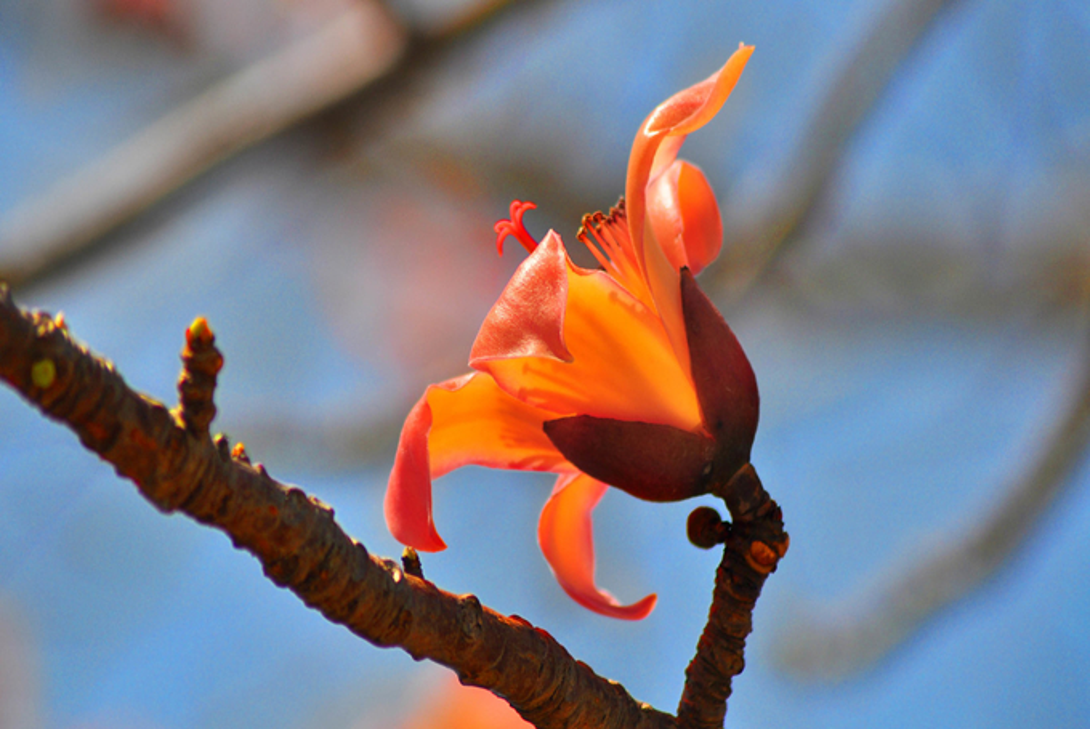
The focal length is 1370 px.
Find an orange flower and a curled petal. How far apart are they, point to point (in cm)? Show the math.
Orange flower: at (597, 362), depth ~ 26.4 cm
Curled petal: at (674, 125), depth ~ 25.6 cm
Difference across the image ~ 4.7 cm
Depth difference = 26.4 - 25.6 = 0.8 cm
Distance = sqrt(difference across the image**2 + depth difference**2) = sqrt(4.7**2 + 0.8**2) = 4.8 cm
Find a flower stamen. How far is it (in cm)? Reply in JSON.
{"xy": [613, 245], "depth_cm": 28.4}
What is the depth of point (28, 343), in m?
0.185
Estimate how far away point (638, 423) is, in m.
0.257
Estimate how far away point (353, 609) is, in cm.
21.9
